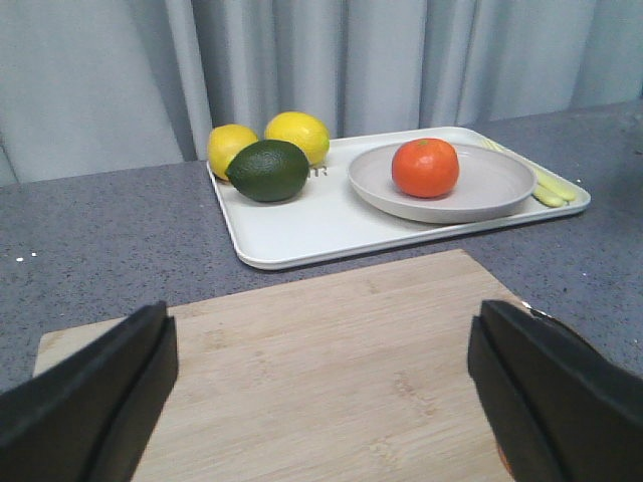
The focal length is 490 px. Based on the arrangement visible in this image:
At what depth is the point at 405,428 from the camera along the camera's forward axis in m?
0.271

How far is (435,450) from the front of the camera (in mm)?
259

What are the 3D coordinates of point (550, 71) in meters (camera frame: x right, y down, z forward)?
(0.371, -0.239, 0.809)

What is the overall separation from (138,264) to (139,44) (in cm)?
27.3

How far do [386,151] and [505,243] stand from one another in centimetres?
20.5

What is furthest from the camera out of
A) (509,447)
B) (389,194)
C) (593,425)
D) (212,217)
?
(389,194)

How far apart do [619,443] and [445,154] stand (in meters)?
0.453

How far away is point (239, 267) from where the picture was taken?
43.1 cm

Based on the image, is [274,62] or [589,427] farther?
[274,62]

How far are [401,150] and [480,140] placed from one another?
206 mm

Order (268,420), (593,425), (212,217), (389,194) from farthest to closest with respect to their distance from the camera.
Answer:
(389,194)
(212,217)
(268,420)
(593,425)

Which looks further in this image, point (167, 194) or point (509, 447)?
point (167, 194)

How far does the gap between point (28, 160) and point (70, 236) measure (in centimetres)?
16.5

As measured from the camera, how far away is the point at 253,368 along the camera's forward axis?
1.013 feet

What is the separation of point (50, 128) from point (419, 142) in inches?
16.48

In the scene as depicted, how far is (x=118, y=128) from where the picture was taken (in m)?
0.593

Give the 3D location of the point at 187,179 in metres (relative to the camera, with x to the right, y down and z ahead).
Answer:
(-0.163, -0.048, 0.596)

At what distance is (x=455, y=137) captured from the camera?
0.709 m

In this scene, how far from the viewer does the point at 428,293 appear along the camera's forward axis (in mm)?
375

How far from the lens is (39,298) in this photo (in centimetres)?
39.5

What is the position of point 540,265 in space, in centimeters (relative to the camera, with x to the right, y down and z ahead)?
(18.9, 4.1, 43.2)

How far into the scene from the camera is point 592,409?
0.231ft

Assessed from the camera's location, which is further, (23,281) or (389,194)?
(389,194)
